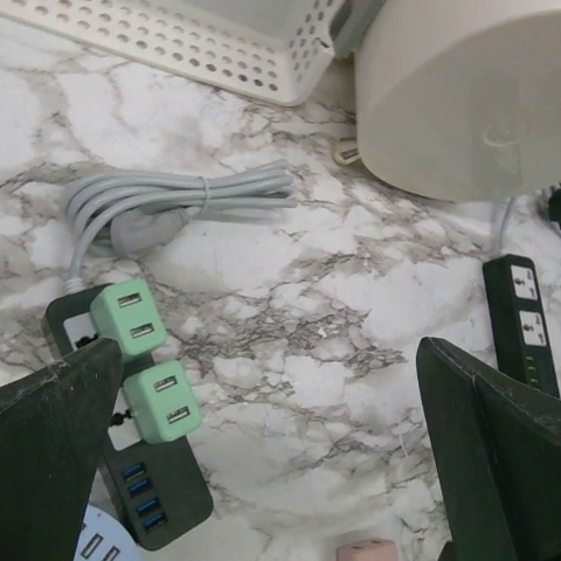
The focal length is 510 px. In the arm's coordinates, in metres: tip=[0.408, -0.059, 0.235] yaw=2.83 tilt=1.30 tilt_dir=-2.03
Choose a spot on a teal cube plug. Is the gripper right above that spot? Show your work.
Teal cube plug: pixel (165, 409)
Spot straight below the gripper: (148, 414)
Gap right in the picture ~ 0.008 m
Gap up in the picture ~ 0.002 m
Picture right, in the arm's axes = (cos(yaw), sin(yaw)) = (cos(2.83), sin(2.83)) = (-0.952, 0.307)
Picture up, in the arm's axes = (-sin(yaw), cos(yaw)) = (-0.307, -0.952)
Move = gap right * picture right + gap up * picture up = 0.008 * (-0.952, 0.307) + 0.002 * (-0.307, -0.952) = (-0.008, 0.001) m
Goal = tip + move = (0.408, -0.059) + (-0.008, 0.001) = (0.400, -0.058) m
Length of the move = sqrt((-0.008)**2 + 0.001**2) = 0.008 m
Lined up (within 0.02 m)? 0.008 < 0.02, so yes
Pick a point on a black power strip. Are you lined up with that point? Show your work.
Black power strip: pixel (523, 350)
Spot straight below the gripper: (148, 414)
Gap right in the picture ~ 0.368 m
Gap up in the picture ~ 0.092 m
Picture right, in the arm's axes = (cos(yaw), sin(yaw)) = (cos(2.83), sin(2.83)) = (-0.952, 0.307)
Picture up, in the arm's axes = (-sin(yaw), cos(yaw)) = (-0.307, -0.952)
Move = gap right * picture right + gap up * picture up = 0.368 * (-0.952, 0.307) + 0.092 * (-0.307, -0.952) = (-0.379, 0.025) m
Goal = tip + move = (0.408, -0.059) + (-0.379, 0.025) = (0.029, -0.034) m
Length of the move = sqrt((-0.379)**2 + 0.025**2) = 0.380 m
Lined up (within 0.02 m)? 0.380 >= 0.02, so no
